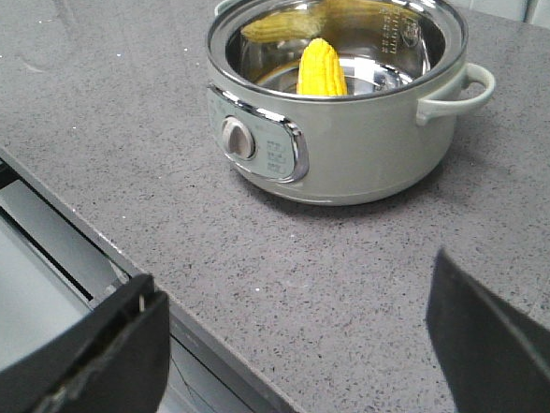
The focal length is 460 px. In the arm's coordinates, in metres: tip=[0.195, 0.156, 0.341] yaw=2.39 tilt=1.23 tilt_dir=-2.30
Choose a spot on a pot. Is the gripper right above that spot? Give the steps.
Pot: pixel (364, 151)
Going straight down, the gripper lands: below the picture
Gap right in the picture: about 0.048 m
Gap up in the picture: about 0.233 m
Picture right, in the arm's axes = (cos(yaw), sin(yaw)) = (cos(2.39), sin(2.39)) = (-0.731, 0.683)
Picture up, in the arm's axes = (-sin(yaw), cos(yaw)) = (-0.683, -0.731)
Move = gap right * picture right + gap up * picture up = 0.048 * (-0.731, 0.683) + 0.233 * (-0.683, -0.731) = (-0.194, -0.138) m
Target = tip + move = (0.195, 0.156) + (-0.194, -0.138) = (0.001, 0.018) m
Distance to move = sqrt((-0.194)^2 + (-0.138)^2) = 0.238 m
Lined up (within 0.02 m)? 0.238 >= 0.02, so no
